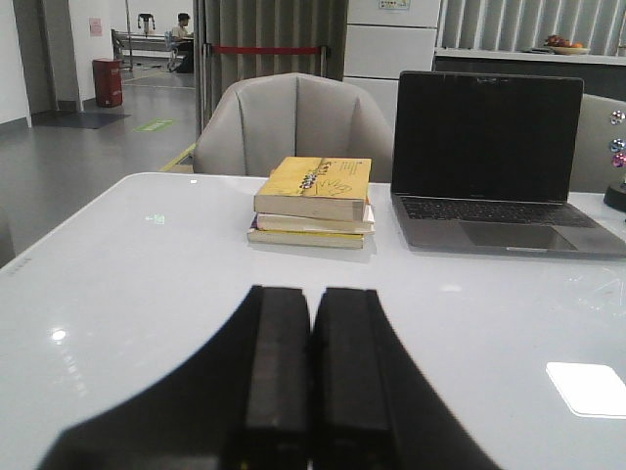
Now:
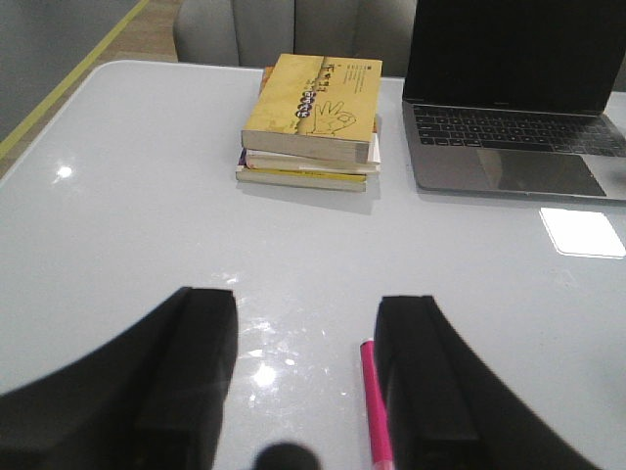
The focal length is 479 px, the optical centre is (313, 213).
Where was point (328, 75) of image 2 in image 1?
[326, 167]
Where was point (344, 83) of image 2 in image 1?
[340, 170]
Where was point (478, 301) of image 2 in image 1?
[472, 318]
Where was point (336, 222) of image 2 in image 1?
[338, 268]
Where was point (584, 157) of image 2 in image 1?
[554, 227]
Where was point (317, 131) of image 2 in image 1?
[319, 194]
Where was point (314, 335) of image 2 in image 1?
hidden
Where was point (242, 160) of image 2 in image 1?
[253, 224]
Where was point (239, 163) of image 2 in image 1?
[250, 227]
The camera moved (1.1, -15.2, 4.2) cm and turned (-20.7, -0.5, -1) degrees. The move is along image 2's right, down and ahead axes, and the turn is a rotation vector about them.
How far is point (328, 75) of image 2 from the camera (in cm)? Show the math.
Match in image 1: (326, 167)
Lens distortion: small
With the camera's turn undone = (326, 167) rotated by (20.7, 0.5, 1) degrees = (334, -22)
Parallax in y = -22 - 75 = -97 px
Pixels from centre = -22 - 213 = -235 px
Depth = (focal length * move down - pixels from centre * move ahead) / parallax = (479 * (-15.2) - (-235) * 4.2) / (-97) = (-7280.8 - (-987)) / (-97) = -6293.8 / (-97) = 64.9 cm
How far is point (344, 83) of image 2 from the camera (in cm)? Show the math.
Match in image 1: (340, 170)
Lens distortion: small
With the camera's turn undone = (340, 170) rotated by (20.7, 0.5, 1) degrees = (350, -18)
Parallax in y = -18 - 83 = -101 px
Pixels from centre = -18 - 213 = -231 px
Depth = (focal length * move down - pixels from centre * move ahead) / parallax = (479 * (-15.2) - (-231) * 4.2) / (-101) = (-7280.8 - (-970.2)) / (-101) = -6310.6 / (-101) = 62.5 cm
